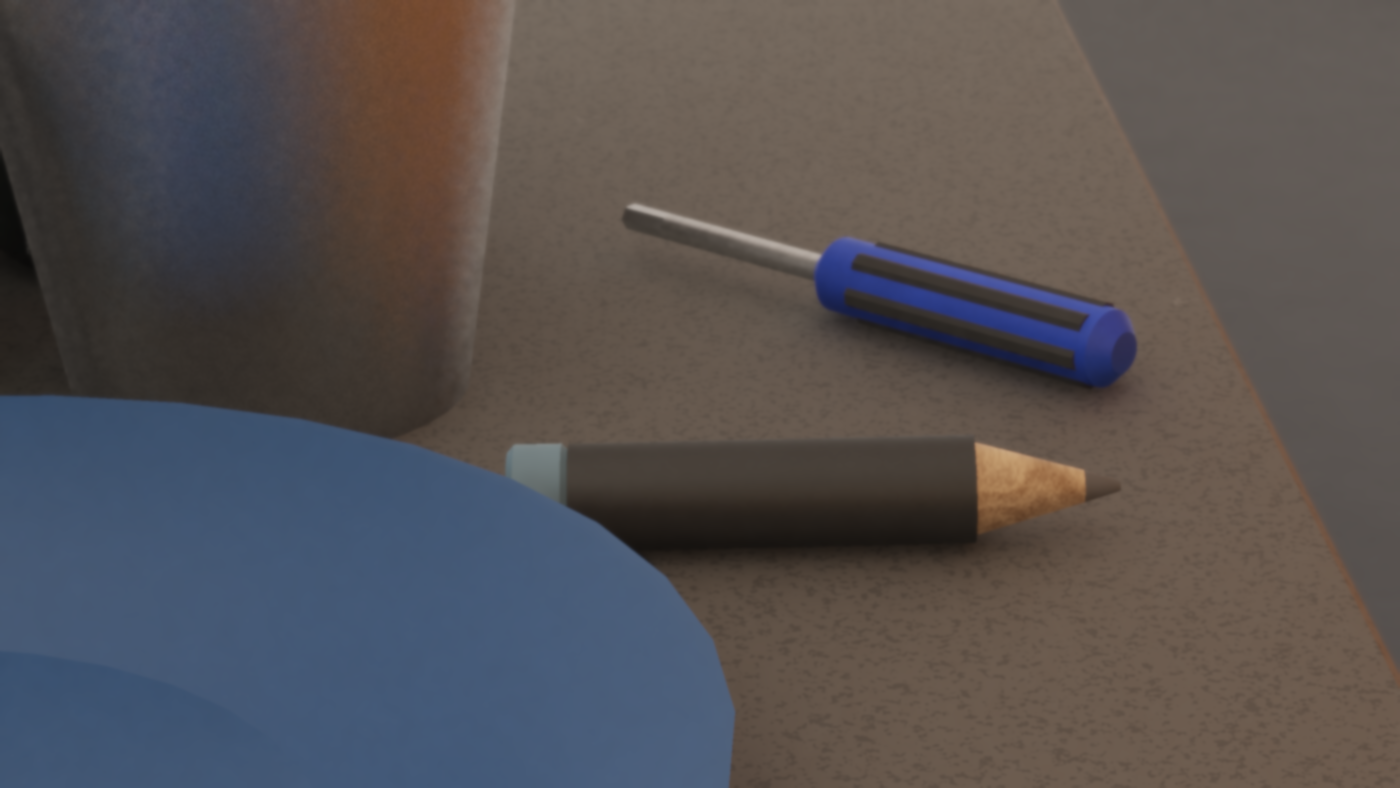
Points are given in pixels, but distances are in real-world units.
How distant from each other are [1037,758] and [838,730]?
2.6cm

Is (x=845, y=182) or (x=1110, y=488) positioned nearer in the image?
(x=1110, y=488)

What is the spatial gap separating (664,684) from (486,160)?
0.149 meters

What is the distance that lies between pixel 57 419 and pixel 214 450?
2.6 centimetres

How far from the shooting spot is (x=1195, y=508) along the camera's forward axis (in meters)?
0.507

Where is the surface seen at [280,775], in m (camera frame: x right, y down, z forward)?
(-0.052, 0.047, 0.427)

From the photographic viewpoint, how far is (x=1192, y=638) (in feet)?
1.527

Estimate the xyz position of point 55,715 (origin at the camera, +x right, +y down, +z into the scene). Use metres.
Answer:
(-0.083, 0.042, 0.444)

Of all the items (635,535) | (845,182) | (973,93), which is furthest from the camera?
(973,93)

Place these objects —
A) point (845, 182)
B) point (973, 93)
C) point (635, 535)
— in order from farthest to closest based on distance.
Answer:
point (973, 93) > point (845, 182) > point (635, 535)

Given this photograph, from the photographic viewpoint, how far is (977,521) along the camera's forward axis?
1.606ft

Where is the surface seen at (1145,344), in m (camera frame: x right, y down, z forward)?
(0.074, -0.008, 0.571)

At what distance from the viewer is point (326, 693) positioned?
441 mm

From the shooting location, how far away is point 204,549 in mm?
473

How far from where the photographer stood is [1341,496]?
247.5cm

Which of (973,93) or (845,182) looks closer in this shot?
(845,182)

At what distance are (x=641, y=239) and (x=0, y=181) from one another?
115 mm

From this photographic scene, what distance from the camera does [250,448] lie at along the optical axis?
487 millimetres

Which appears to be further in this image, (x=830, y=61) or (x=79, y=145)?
(x=830, y=61)

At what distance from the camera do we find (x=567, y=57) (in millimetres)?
745

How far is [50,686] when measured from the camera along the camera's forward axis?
1.485 ft

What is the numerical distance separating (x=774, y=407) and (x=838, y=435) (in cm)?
1.6

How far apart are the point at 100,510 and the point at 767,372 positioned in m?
0.127
